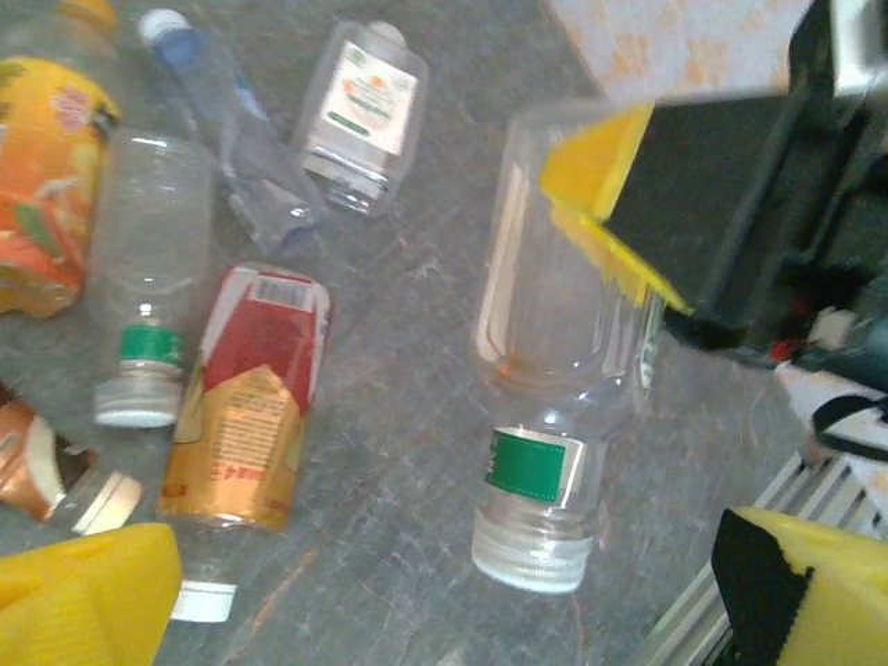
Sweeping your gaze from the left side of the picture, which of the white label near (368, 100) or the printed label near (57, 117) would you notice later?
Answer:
the white label
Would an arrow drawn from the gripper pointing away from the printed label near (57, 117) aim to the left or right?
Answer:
right
